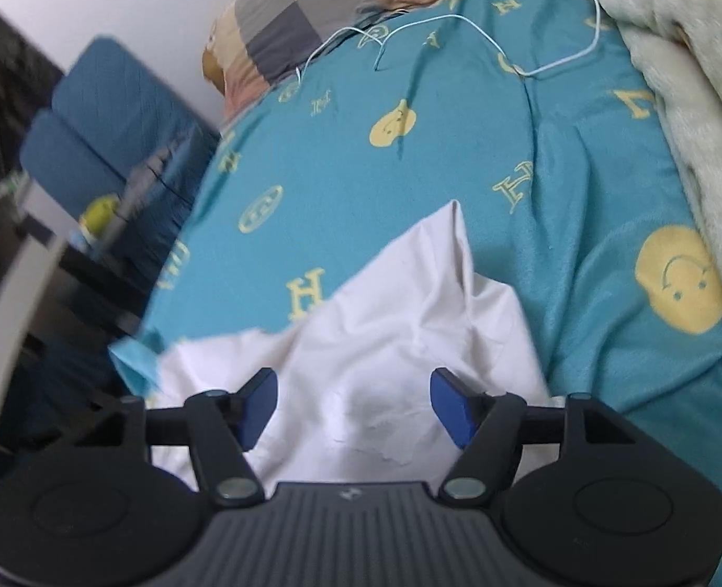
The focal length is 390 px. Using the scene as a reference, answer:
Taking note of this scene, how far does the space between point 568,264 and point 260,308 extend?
0.28 m

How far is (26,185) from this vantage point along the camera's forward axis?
48.67 inches

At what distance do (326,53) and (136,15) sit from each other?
0.76m

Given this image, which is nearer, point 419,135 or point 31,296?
point 419,135

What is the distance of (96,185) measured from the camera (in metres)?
1.16

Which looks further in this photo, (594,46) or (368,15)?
(368,15)

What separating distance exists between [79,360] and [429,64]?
1285 millimetres

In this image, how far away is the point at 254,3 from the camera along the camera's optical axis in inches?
29.94

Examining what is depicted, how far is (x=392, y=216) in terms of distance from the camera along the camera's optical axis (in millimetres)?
335

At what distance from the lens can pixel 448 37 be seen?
481 mm

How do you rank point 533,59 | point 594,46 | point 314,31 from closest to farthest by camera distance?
point 594,46 < point 533,59 < point 314,31

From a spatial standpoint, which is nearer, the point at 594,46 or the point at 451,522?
the point at 451,522

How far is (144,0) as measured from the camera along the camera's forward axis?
0.81 metres

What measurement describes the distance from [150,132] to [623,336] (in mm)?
1417

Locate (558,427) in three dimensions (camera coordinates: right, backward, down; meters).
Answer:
(0.046, -0.079, 0.032)

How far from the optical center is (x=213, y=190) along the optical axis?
2.011 ft

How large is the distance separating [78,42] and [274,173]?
1155mm

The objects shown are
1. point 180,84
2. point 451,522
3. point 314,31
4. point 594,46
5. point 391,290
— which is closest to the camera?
point 451,522

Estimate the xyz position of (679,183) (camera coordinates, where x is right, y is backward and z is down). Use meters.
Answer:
(0.227, -0.198, -0.076)

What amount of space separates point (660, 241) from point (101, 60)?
58.69 inches

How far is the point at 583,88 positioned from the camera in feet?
0.94

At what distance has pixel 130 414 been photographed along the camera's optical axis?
0.238 feet

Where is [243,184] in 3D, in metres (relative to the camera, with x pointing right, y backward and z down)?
(-0.184, -0.574, -0.170)
